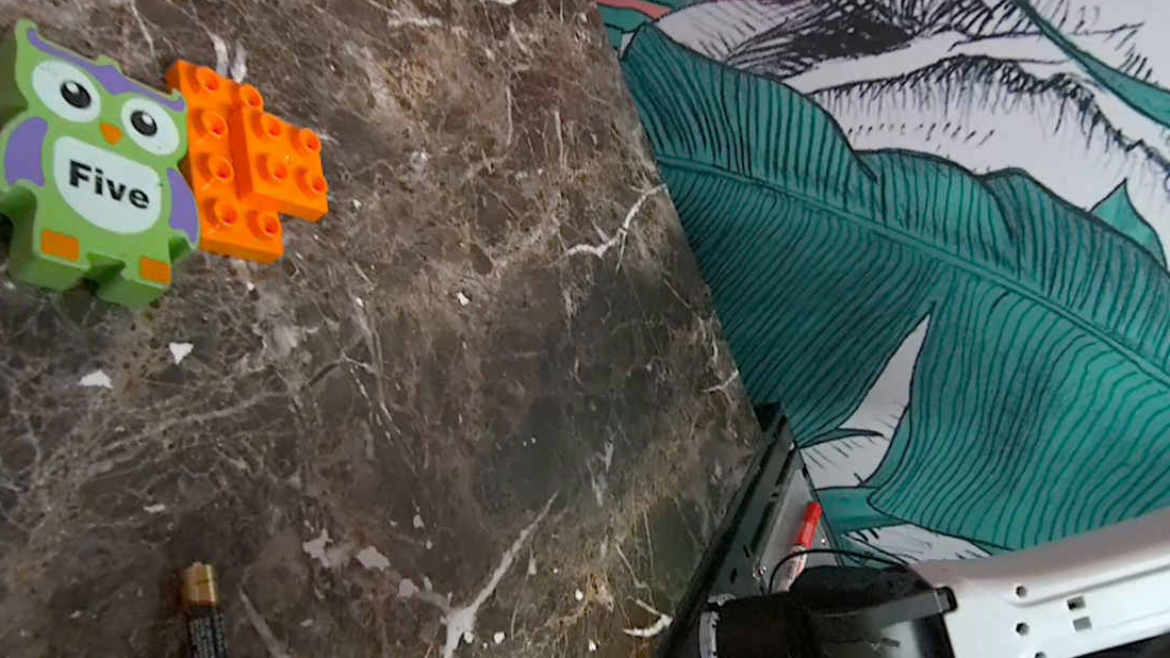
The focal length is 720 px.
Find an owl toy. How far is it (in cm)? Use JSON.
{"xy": [87, 188], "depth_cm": 21.1}
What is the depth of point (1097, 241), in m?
0.567
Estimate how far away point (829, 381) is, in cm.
70.0
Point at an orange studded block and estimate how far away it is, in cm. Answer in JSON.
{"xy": [250, 166], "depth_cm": 25.8}
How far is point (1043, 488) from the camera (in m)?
0.656
